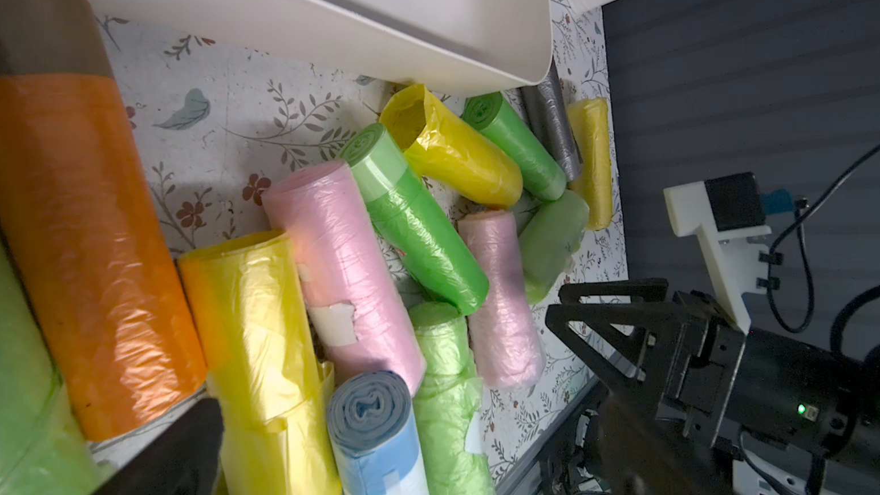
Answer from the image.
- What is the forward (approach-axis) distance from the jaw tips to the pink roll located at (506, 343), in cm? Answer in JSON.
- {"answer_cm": 16.1}
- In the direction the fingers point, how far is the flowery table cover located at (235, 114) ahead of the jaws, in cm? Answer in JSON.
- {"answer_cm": 14.1}
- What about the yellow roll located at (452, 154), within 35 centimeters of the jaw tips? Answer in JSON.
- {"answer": true}
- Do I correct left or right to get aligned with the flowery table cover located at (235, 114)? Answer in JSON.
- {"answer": "left"}
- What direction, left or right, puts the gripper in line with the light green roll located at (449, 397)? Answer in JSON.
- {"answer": "right"}
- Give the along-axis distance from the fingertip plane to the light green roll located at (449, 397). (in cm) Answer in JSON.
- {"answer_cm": 10.2}
